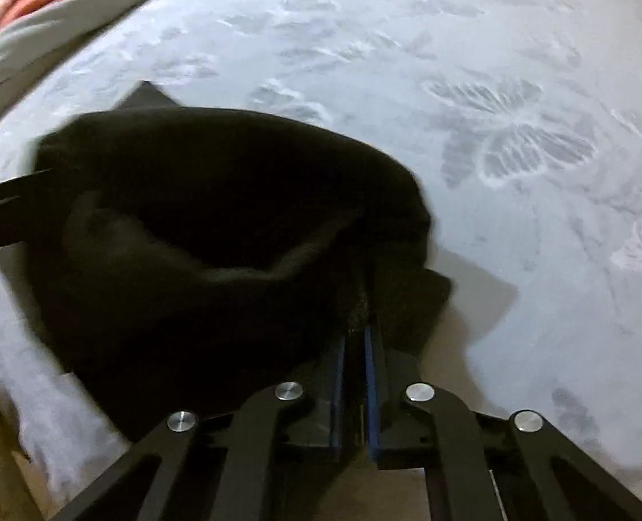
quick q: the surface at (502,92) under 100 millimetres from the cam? No.
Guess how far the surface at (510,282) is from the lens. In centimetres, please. 17.3 centimetres.
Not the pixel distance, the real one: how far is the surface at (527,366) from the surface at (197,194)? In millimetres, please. 170 millimetres.
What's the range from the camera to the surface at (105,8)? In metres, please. 0.530 metres.
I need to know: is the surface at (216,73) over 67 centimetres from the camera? No.
